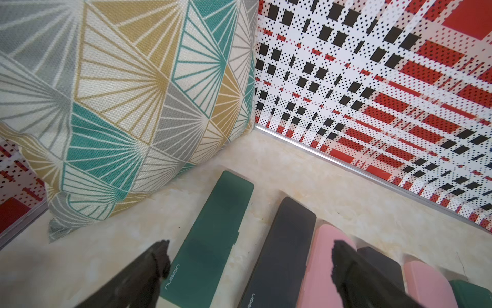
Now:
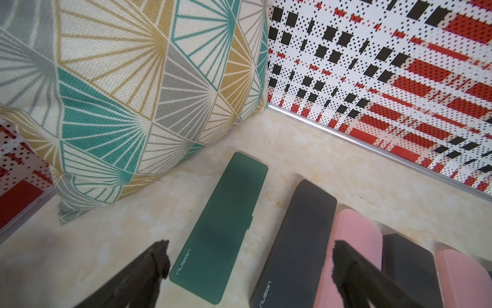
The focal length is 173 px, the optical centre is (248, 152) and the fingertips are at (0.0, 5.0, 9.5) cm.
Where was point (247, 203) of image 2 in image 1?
[234, 219]
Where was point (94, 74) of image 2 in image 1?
[104, 107]
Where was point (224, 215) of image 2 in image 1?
[212, 230]
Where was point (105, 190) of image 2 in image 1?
[99, 208]
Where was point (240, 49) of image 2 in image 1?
[229, 84]
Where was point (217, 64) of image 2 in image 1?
[210, 96]
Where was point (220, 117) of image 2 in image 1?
[211, 140]
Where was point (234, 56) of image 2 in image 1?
[224, 90]
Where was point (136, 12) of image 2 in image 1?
[143, 60]
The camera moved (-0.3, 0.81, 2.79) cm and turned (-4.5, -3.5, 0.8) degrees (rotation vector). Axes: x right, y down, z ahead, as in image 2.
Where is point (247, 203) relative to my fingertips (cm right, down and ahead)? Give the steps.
Same point in image 1: (234, 219)
Lens distortion: small
Without the rotation = (234, 219) rotated by (4.5, 3.5, -0.8) degrees = (246, 204)
Shift in x = 246 - 247 = -1 px, too small to triangulate
Depth by eye: about 26.8 cm
Right of the camera: about -0.1 cm
Down from the camera: about 7.5 cm
From the fingertips = (right, down, depth) - fingertips = (-0.1, 7.5, 26.8) - (0.0, 5.0, 9.5) = (-0.1, 2.5, 17.3) cm
Between the fingers? no
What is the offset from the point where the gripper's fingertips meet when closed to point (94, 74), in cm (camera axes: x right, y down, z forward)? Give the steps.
Same point in image 1: (104, 107)
Lens distortion: small
Without the rotation = (104, 107) rotated by (4.5, 3.5, -0.8) degrees = (117, 97)
Shift in x = 117 - 94 = 23 px
Pixels from centre = 117 - 248 = -131 px
Depth = (focal length * move right - pixels from centre * move ahead) / shift = (173 * (-0.3) - (-131) * 2.79) / 23 = (-51.9 - (-365.49)) / 23 = 313.59 / 23 = 13.6 cm
Right of the camera: about -12.1 cm
Down from the camera: about -5.7 cm
From the fingertips = (right, down, depth) - fingertips = (-12.1, -5.7, 13.6) - (0.0, 5.0, 9.5) = (-12.1, -10.7, 4.1) cm
Between the fingers? no
